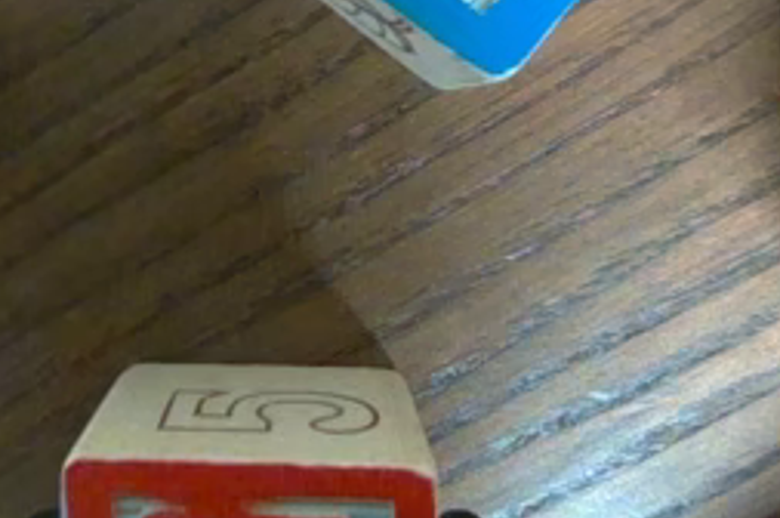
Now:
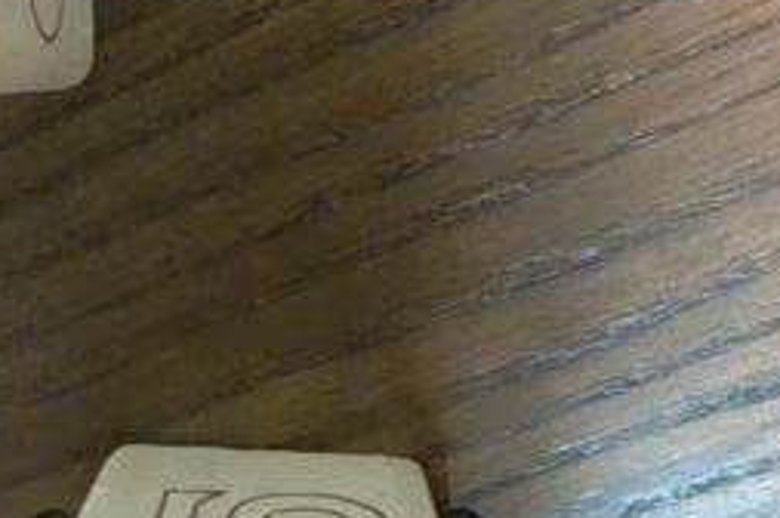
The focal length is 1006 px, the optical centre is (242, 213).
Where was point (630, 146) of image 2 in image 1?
[427, 221]
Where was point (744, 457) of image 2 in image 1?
[567, 477]
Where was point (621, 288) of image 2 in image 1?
[437, 343]
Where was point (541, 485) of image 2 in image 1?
out of view
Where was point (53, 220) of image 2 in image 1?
out of view
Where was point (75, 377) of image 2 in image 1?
out of view
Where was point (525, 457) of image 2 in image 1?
hidden
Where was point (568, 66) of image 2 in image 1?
[365, 159]
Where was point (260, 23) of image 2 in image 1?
[99, 152]
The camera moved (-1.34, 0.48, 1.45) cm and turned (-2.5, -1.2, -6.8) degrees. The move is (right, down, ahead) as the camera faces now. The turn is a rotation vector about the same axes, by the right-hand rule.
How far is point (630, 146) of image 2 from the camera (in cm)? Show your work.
In image 1: (427, 221)
Lens distortion: small
With the camera's turn undone = (427, 221) rotated by (2.5, 1.2, 6.8) degrees = (449, 200)
Shift in x = 449 - 630 = -181 px
Pixels from centre = 449 - 242 = 207 px
Depth = (focal length × move right - pixels from centre × move ahead) / shift = (1006 × (-1.34) - 207 × 1.45) / (-181) = (-1348.04 - 300.15) / (-181) = -1648.19 / (-181) = 9.1 cm
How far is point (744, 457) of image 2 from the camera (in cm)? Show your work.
In image 1: (567, 477)
Lens distortion: small
With the camera's turn undone = (567, 477) rotated by (2.5, 1.2, 6.8) degrees = (556, 470)
Shift in x = 556 - 744 = -188 px
Pixels from centre = 556 - 242 = 314 px
Depth = (focal length × move right - pixels from centre × move ahead) / shift = (1006 × (-1.34) - 314 × 1.45) / (-188) = (-1348.04 - 455.3) / (-188) = -1803.34 / (-188) = 9.6 cm
